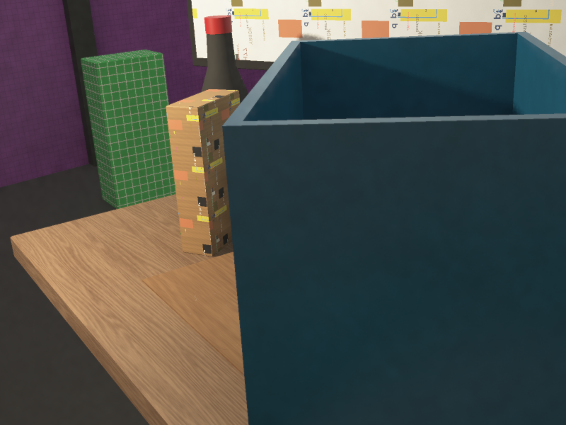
The 3D distance between the box near [201, 168] and the surface at [451, 268] comes to 0.390 meters.
Measured in 3D, the distance from the surface at [555, 270] to the surface at [407, 35] is 0.484 meters.
Checking the surface at [466, 211] against the box near [201, 168], the one with less depth is the surface at [466, 211].
The actual distance between the surface at [217, 197] and the surface at [460, 229] is close to 0.415 meters.
Of the surface at [407, 35] and the surface at [348, 49], the one in front from the camera's view is the surface at [348, 49].
Depth comparison of the surface at [217, 197] and the surface at [451, 268]: the farther is the surface at [217, 197].
The z-distance from the camera to the surface at [460, 229] is 0.342 meters.
In camera coordinates, the surface at [555, 270] has a depth of 0.344 meters.
